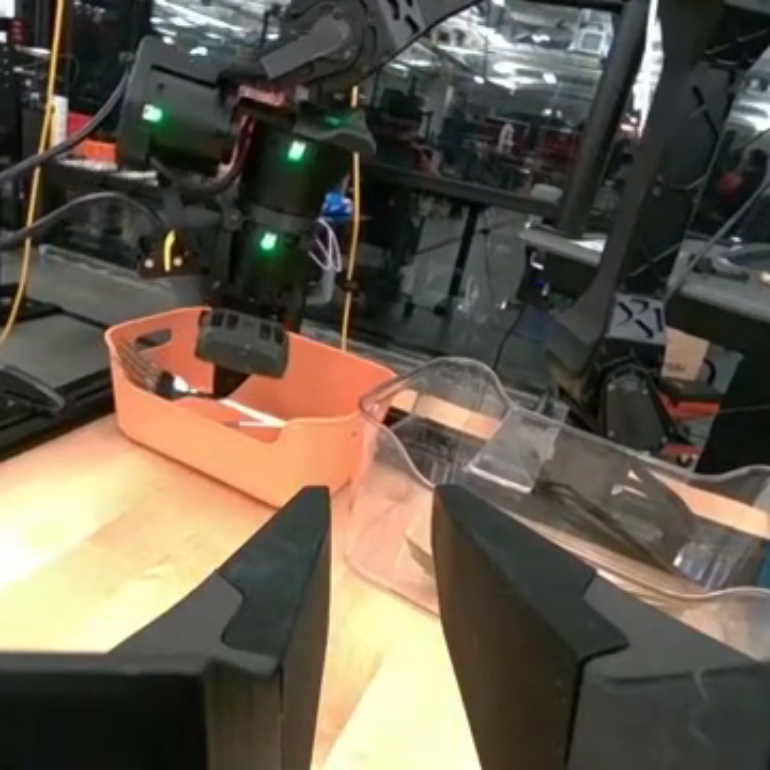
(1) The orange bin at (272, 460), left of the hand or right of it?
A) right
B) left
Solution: B)
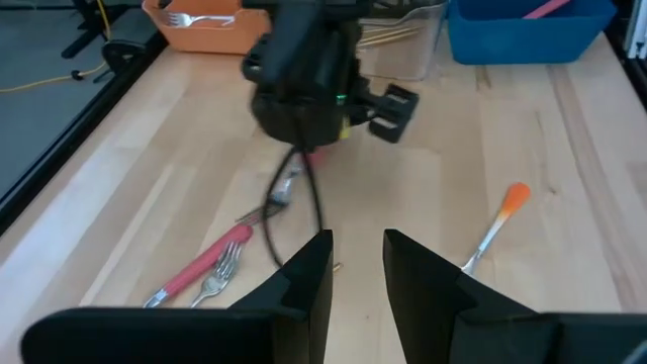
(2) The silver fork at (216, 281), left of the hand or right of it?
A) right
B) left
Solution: B)
